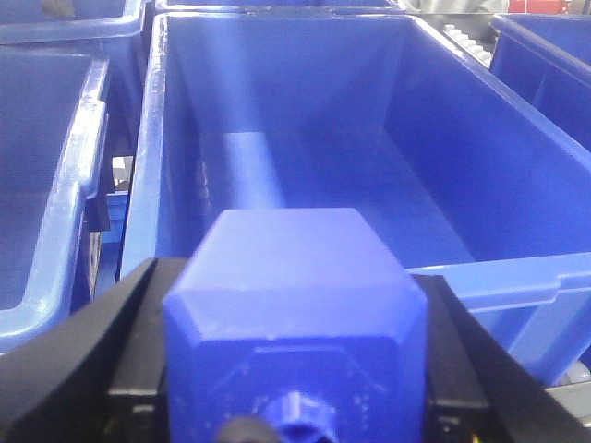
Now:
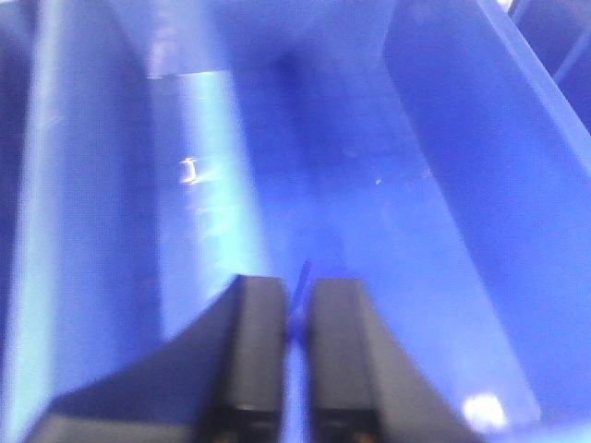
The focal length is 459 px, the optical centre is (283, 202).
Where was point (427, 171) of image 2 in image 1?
[427, 197]
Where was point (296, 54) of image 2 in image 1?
[317, 120]
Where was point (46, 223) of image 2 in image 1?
[154, 138]
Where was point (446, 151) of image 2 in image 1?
[441, 174]
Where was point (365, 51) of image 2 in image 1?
[371, 121]
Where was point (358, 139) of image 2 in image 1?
[369, 176]
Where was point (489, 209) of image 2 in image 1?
[479, 200]
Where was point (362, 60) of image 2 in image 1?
[369, 128]
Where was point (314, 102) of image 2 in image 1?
[331, 153]
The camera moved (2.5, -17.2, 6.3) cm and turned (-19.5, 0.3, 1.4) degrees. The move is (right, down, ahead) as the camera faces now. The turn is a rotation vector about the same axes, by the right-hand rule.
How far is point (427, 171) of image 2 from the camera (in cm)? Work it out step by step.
In image 1: (427, 197)
Lens distortion: small
With the camera's turn undone = (427, 197) rotated by (19.5, -0.3, -1.4) degrees = (432, 30)
Parallax in y = 30 - 171 = -141 px
Pixels from centre = 30 - 202 = -172 px
Depth = (focal length × move down - pixels from centre × move ahead) / parallax = (459 × (-17.2) - (-172) × 6.3) / (-141) = (-7894.8 - (-1083.6)) / (-141) = -6811.2 / (-141) = 48.3 cm
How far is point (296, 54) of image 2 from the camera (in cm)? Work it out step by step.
In image 1: (317, 120)
Lens distortion: small
With the camera's turn undone = (317, 120) rotated by (19.5, -0.3, -1.4) degrees = (315, -60)
Parallax in y = -60 - 54 = -114 px
Pixels from centre = -60 - 202 = -262 px
Depth = (focal length × move down - pixels from centre × move ahead) / parallax = (459 × (-17.2) - (-262) × 6.3) / (-114) = (-7894.8 - (-1650.6)) / (-114) = -6244.2 / (-114) = 54.8 cm
